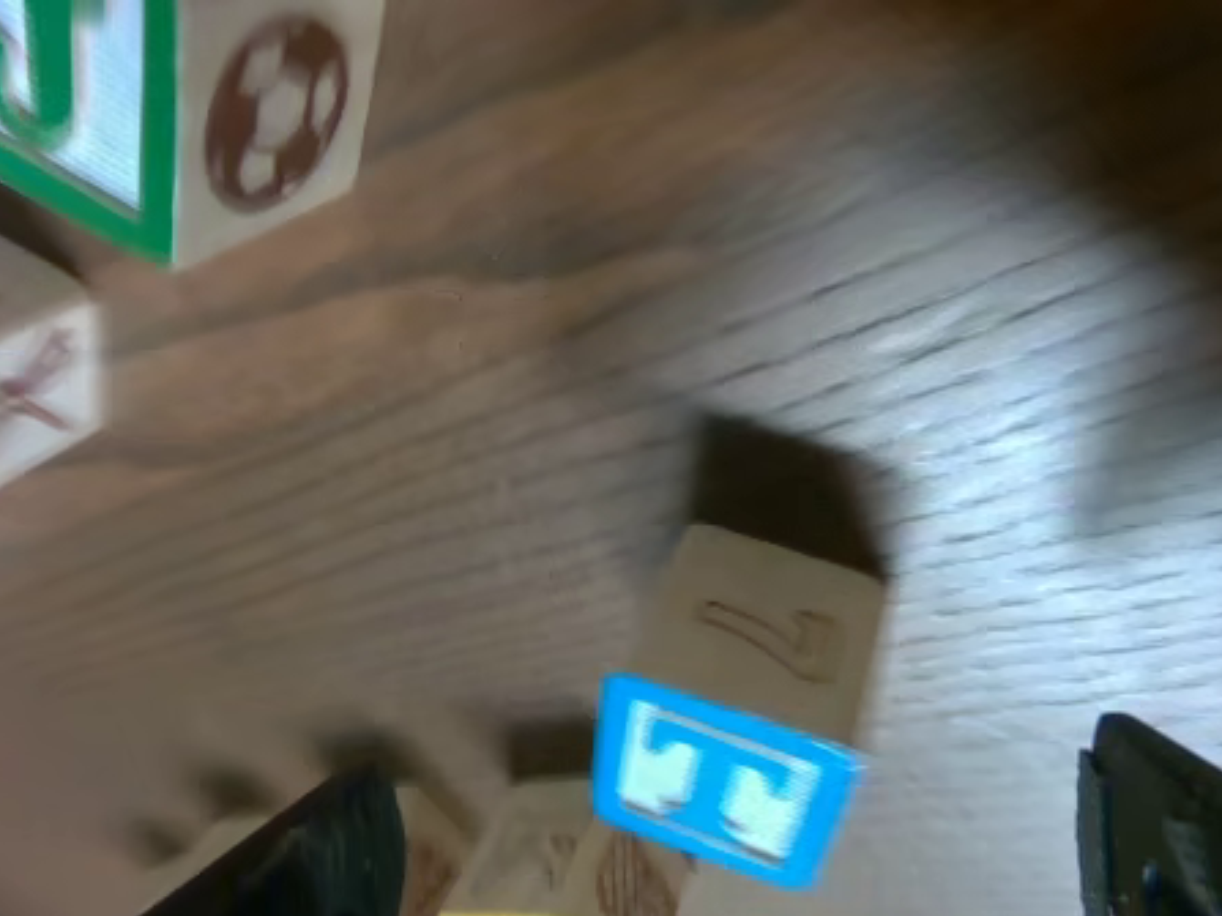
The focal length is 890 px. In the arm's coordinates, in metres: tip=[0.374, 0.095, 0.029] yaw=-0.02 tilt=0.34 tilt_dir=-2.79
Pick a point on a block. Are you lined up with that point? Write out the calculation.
Block: at (162, 113)
Spot straight below the gripper: (744, 739)
Error right in the picture ≈ -0.054 m
Error up in the picture ≈ 0.066 m
Picture right, in the arm's axes = (cos(yaw), sin(yaw)) = (cos(-0.02), sin(-0.02)) = (1.000, -0.020)
Picture up, in the arm's axes = (-sin(yaw), cos(yaw)) = (0.020, 1.000)
Move = error right × picture right + error up × picture up = -0.054 × (1.000, -0.020) + 0.066 × (0.020, 1.000) = (-0.053, 0.067) m
New position = tip + move = (0.374, 0.095) + (-0.053, 0.067) = (0.321, 0.162) m
Length of the move = √((-0.053)² + 0.067²) = 0.085 m
Lined up (within 0.02 m)? 0.085 ≥ 0.02, so no
